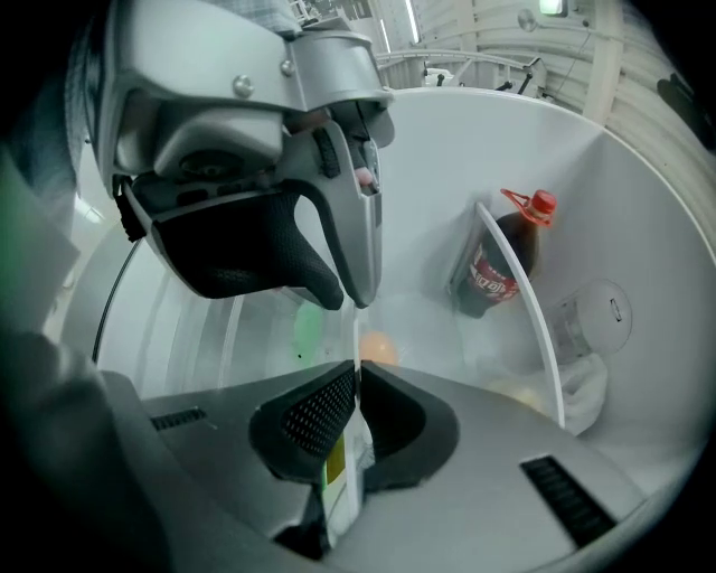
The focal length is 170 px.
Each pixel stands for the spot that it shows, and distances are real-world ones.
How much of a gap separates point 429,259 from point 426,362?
0.799 feet

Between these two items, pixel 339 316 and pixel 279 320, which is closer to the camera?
pixel 279 320

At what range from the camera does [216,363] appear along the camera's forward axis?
0.559 ft

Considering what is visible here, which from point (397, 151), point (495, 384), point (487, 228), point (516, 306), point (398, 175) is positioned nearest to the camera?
point (397, 151)

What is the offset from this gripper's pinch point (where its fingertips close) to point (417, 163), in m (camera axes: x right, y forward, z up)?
(0.070, 0.056, 0.189)

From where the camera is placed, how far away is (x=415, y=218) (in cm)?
23.5

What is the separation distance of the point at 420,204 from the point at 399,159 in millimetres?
71

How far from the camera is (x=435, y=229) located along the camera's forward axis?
0.835 ft

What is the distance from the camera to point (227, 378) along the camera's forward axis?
17.8 cm

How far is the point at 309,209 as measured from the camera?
8.58 inches

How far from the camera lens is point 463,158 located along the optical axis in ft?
0.492

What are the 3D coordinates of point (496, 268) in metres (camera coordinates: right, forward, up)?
(0.190, 0.203, 0.023)

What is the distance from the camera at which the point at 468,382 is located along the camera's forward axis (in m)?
0.321

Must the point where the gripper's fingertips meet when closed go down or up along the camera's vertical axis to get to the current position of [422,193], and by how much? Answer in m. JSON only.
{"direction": "up", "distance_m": 0.171}

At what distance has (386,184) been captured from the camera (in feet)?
0.613

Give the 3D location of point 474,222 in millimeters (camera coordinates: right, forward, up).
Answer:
(177, 227, 97)

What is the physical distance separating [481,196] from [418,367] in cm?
37.1

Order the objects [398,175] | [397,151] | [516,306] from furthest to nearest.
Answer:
[516,306] > [398,175] > [397,151]

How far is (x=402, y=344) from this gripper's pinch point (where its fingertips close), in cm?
33.3

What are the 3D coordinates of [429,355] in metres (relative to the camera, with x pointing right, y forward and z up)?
(0.163, 0.377, -0.173)

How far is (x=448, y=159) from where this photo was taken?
0.505 ft

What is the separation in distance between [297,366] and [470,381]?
0.404 m

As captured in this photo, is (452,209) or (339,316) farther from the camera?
(339,316)

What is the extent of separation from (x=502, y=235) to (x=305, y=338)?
0.394 metres

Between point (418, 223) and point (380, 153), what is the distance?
0.121 metres

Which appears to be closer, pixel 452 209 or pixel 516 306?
pixel 452 209

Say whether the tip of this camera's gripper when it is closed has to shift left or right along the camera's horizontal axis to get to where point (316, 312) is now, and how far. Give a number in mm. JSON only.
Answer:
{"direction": "left", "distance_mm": 103}
